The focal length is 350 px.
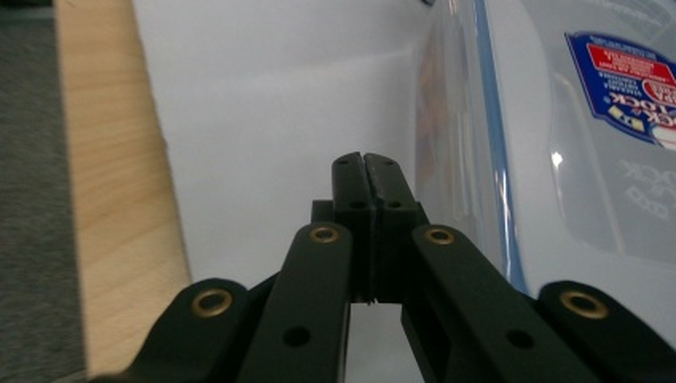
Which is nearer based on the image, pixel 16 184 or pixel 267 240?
pixel 267 240

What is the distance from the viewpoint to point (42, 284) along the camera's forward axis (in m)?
0.712

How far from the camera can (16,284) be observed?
2.302 feet

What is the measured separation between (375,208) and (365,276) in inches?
0.72

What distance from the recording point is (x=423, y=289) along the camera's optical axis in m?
0.073

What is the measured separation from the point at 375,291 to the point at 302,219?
0.350ft

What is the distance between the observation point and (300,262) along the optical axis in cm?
7.1

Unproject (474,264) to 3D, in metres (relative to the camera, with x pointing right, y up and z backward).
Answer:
(0.027, -0.015, -0.070)

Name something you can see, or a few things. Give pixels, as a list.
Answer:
- clear side wall (466,160)

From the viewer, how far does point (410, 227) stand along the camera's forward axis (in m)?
0.086

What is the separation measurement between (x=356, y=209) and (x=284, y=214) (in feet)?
0.360

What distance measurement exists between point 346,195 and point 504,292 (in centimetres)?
4.6

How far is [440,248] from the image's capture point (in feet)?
0.246

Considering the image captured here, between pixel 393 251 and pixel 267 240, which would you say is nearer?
pixel 393 251

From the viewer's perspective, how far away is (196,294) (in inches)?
2.51

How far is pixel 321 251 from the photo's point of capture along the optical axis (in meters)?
0.075

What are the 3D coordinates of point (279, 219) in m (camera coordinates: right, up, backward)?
(-0.032, -0.015, -0.190)

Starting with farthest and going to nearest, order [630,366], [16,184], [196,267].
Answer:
[16,184], [196,267], [630,366]
